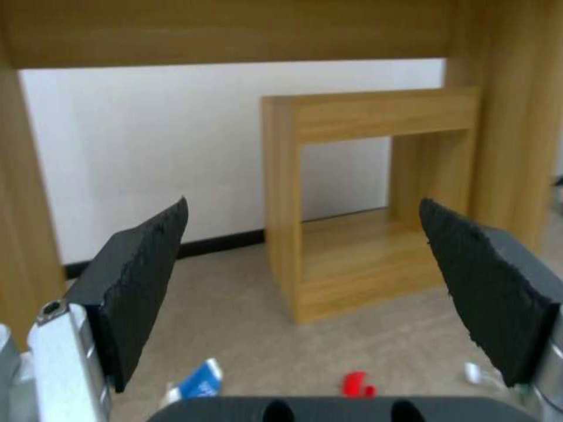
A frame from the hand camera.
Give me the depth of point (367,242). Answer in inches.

Depth: 39.6 in.

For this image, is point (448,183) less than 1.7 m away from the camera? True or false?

True.

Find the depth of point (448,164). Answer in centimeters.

Estimated at 93.1 cm.

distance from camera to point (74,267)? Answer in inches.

Looks like 42.9 in.

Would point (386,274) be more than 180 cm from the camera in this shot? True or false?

False.

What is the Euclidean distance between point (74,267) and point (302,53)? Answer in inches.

Roughly 40.7 in.

